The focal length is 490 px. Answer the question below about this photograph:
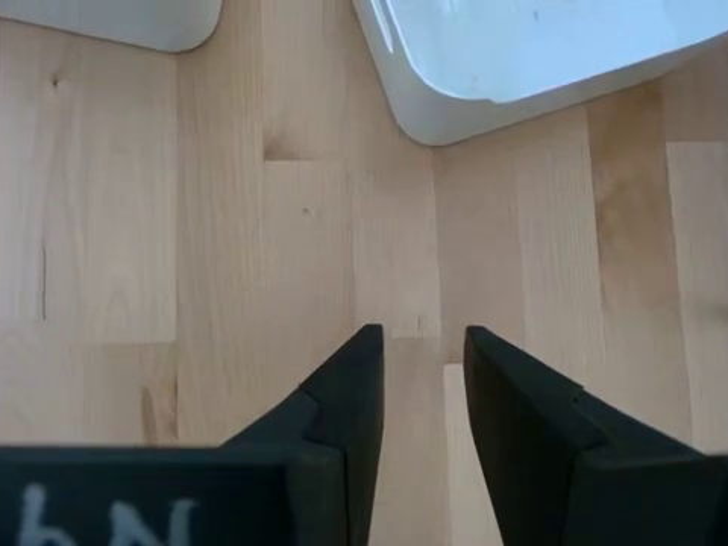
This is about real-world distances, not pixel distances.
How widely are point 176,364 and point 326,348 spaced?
77 millimetres

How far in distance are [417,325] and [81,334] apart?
173 millimetres

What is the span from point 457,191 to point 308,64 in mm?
109

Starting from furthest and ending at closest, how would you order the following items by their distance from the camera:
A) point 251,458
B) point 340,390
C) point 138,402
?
point 138,402
point 340,390
point 251,458

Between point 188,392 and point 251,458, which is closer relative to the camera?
point 251,458

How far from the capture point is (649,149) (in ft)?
0.932

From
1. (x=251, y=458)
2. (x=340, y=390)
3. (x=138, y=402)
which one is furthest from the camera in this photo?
(x=138, y=402)

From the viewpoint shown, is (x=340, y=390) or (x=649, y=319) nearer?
(x=340, y=390)

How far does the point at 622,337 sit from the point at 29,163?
333 millimetres

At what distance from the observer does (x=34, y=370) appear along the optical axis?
0.249 meters

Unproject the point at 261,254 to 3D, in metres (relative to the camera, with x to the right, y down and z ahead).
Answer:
(-0.054, -0.010, 0.263)

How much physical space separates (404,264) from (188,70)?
0.519 feet

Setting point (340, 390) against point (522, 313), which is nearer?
point (340, 390)

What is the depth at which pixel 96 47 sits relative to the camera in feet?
0.880

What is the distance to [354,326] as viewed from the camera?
26.2 centimetres

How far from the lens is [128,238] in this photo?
0.848ft

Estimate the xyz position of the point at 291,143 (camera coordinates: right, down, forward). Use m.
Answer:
(-0.039, -0.071, 0.270)

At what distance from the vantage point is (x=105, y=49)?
0.881 ft

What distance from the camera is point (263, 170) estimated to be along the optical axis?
0.267 meters

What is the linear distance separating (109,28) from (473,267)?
22.9 centimetres

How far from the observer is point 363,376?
7.9 cm

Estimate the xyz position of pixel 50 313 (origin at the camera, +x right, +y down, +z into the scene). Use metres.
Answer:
(-0.159, 0.020, 0.252)

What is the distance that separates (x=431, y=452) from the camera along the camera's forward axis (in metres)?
0.259
